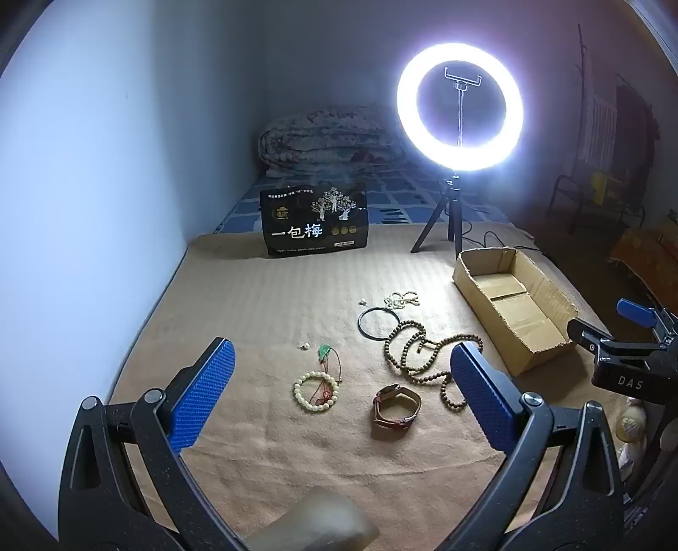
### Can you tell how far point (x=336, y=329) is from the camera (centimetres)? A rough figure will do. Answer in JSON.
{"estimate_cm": 41}

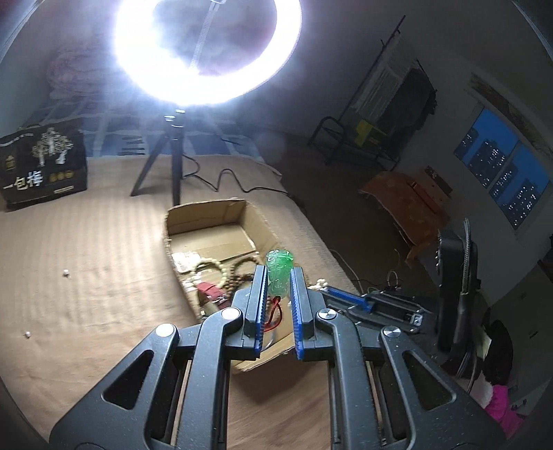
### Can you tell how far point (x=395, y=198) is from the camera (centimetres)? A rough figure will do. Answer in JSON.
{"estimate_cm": 148}

